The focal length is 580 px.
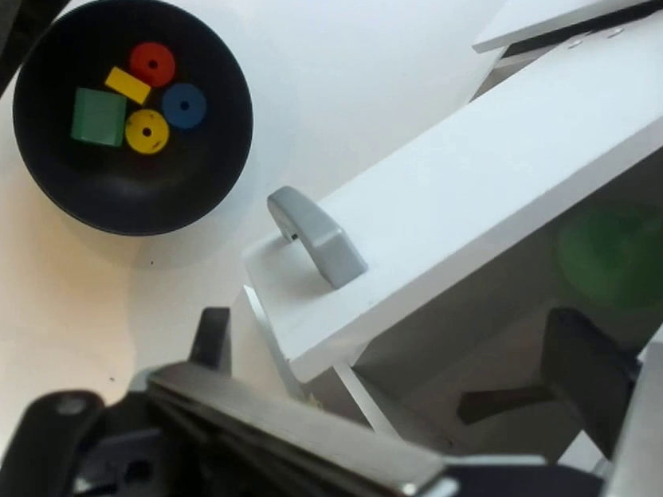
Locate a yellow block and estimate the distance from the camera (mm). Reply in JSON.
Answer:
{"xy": [127, 86], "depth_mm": 436}

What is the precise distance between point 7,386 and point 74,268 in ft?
0.402

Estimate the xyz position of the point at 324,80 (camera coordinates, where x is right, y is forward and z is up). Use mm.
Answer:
(-7, 506, 146)

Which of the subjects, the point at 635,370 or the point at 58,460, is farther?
the point at 635,370

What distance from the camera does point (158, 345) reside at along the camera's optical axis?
51.7 centimetres

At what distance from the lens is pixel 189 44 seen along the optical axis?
434 millimetres

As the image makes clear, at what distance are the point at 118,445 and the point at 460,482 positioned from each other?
0.201 feet

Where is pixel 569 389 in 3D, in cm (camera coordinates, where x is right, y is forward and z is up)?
(5.9, 15.3, -3.6)

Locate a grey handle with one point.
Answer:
(316, 236)

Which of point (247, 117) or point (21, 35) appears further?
point (21, 35)

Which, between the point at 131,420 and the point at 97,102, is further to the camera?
the point at 97,102

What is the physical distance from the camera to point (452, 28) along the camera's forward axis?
1.718 ft

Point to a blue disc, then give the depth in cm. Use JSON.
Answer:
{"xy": [194, 113], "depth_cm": 46.6}

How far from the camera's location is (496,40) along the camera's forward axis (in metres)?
0.418

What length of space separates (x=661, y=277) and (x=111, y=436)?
0.334 meters

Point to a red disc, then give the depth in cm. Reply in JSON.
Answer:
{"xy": [164, 74], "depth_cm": 45.4}

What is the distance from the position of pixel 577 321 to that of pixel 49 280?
0.448m

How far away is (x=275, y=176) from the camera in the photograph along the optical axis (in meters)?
0.513

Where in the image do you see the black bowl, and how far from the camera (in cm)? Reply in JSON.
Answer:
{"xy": [133, 188], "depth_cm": 46.3}

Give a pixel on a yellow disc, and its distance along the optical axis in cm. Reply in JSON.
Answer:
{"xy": [156, 141], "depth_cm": 46.5}

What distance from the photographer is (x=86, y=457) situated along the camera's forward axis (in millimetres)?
98

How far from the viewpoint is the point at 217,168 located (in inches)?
17.97

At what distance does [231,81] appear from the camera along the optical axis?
1.423 ft
